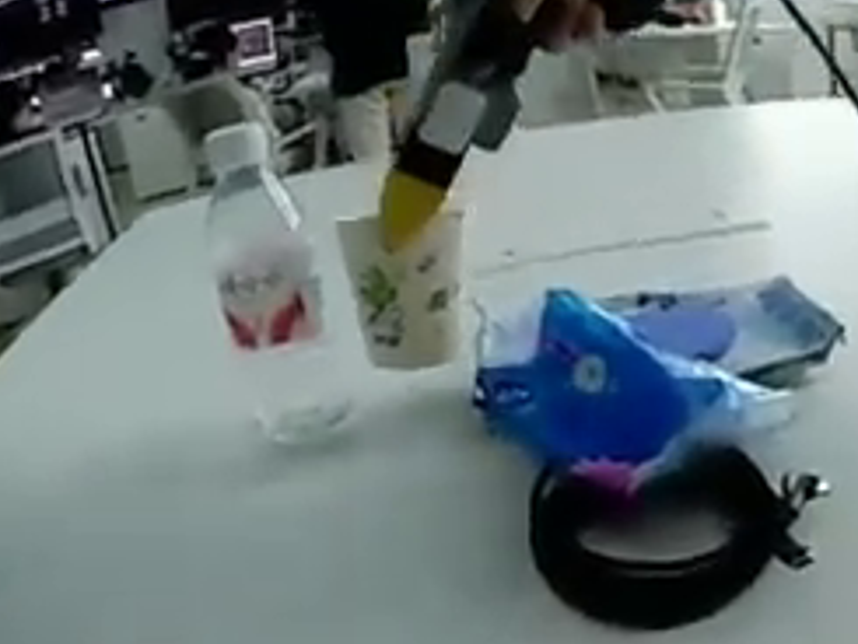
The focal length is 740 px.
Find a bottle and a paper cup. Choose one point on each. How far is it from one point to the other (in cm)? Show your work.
Bottle: at (253, 229), depth ≈ 35.2 cm
Paper cup: at (404, 292), depth ≈ 36.4 cm
Gap across the image ≈ 8.2 cm
Depth gap = 36.4 - 35.2 = 1.2 cm
Straight-line distance = √(gap across the image² + depth gap²) = √(8.2² + 1.2²) = 8.3 cm
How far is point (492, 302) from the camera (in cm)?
54.2
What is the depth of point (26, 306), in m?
2.840
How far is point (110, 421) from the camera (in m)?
0.467
